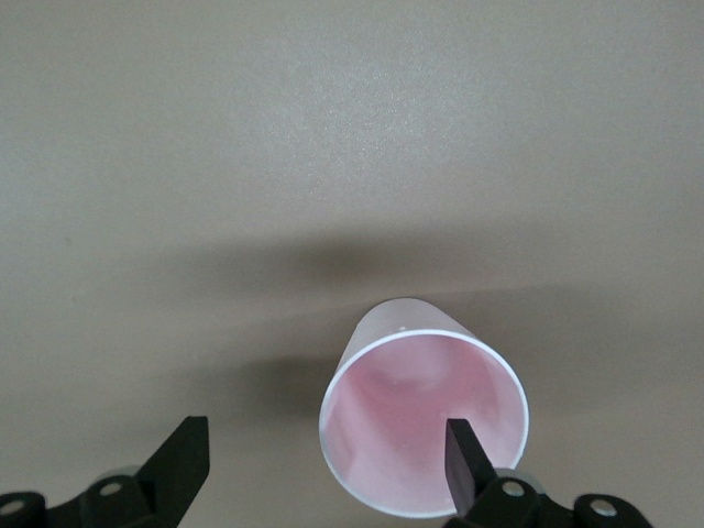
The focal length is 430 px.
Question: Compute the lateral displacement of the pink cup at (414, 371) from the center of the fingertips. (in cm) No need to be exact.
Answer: Right 4 centimetres

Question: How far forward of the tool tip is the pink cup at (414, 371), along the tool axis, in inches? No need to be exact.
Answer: Approximately 3 inches

